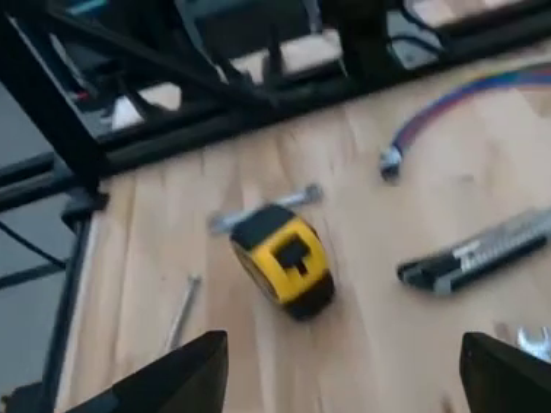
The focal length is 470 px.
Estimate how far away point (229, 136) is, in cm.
56.8
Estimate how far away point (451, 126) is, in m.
0.49
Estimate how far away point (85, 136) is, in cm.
55.2
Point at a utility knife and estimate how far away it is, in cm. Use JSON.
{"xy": [490, 250], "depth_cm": 36.4}
